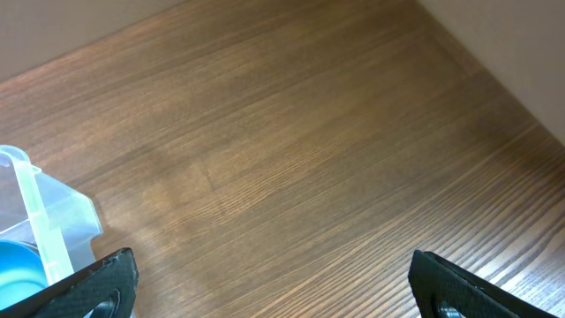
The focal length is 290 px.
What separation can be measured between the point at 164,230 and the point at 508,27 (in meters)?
0.584

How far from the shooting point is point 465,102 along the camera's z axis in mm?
454

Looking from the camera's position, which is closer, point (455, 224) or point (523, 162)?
point (455, 224)

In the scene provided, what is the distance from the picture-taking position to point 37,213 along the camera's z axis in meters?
0.259

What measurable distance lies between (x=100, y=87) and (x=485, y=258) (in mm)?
616

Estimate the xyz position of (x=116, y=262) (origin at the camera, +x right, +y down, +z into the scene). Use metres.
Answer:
(-0.047, 0.030, 0.082)

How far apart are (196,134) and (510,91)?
50.8 centimetres

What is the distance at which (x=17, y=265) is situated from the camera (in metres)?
0.319

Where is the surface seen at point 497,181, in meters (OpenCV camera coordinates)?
(0.315, 0.034, 0.411)

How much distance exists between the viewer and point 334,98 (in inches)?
17.83

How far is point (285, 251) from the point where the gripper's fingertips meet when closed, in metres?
0.294

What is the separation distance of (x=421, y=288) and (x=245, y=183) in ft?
1.082

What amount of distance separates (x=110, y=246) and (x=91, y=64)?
300mm

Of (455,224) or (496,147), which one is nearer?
(455,224)

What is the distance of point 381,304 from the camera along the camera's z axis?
1.169 ft

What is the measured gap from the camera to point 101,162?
41.3cm

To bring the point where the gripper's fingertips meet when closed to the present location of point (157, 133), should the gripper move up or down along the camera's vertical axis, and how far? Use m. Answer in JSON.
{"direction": "up", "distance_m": 0.071}

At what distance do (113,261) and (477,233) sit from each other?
0.445 metres

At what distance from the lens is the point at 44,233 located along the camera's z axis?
0.254 m

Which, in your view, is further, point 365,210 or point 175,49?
point 175,49

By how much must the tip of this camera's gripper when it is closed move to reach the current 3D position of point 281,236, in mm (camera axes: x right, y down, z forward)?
(2, 70, 287)

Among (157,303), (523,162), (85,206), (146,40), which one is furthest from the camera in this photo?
(146,40)

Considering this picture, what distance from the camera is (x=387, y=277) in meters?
0.367

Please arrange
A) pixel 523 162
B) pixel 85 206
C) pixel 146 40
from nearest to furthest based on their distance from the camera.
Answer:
pixel 85 206
pixel 523 162
pixel 146 40

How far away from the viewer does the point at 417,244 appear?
0.381 metres

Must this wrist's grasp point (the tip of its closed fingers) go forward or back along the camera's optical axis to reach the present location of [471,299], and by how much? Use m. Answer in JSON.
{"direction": "back", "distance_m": 0.028}

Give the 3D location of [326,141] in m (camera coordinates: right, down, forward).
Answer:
(0.069, -0.024, 0.428)
